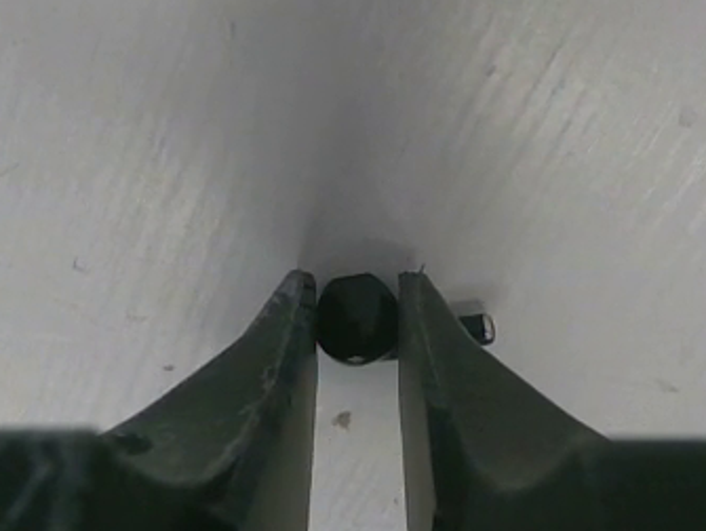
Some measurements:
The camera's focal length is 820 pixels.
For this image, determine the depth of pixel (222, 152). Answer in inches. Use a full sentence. The depth of pixel (222, 152) is 5.6 in.
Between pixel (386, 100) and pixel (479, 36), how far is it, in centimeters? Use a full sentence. In the real scene, pixel (479, 36) and pixel (386, 100) are separated by 1.9 cm, point to point.
